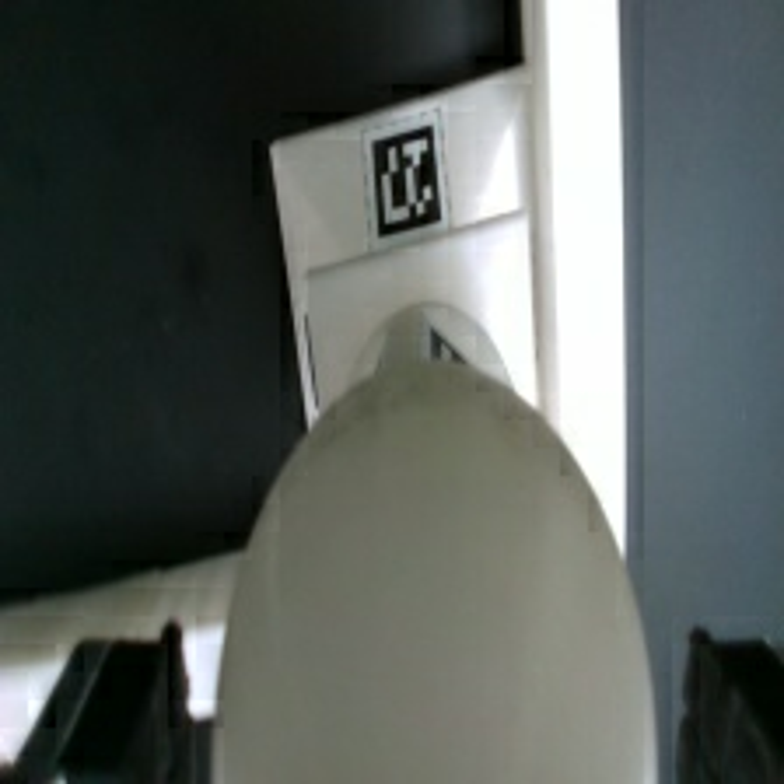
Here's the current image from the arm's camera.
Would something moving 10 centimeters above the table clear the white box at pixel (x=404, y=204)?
Yes

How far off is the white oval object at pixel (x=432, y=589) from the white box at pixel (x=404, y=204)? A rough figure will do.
The white box at pixel (x=404, y=204) and the white oval object at pixel (x=432, y=589) are 11 centimeters apart.

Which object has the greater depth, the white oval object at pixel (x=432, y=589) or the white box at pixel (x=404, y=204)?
Out of the white oval object at pixel (x=432, y=589) and the white box at pixel (x=404, y=204), the one further from the camera is the white box.

